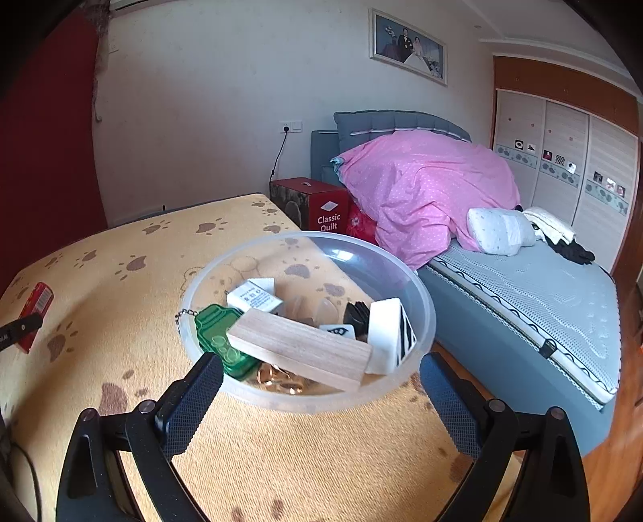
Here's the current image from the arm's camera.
distance camera the surface at (175, 341)
Answer in m. Just the number. 0.200
Find the difference in distance from the camera, the surface at (260, 170) versus the surface at (419, 151). Answer in m. Just the number. 0.406
Who is nearer to the camera, the surface at (267, 102) or the surface at (206, 234)? surface at (206, 234)
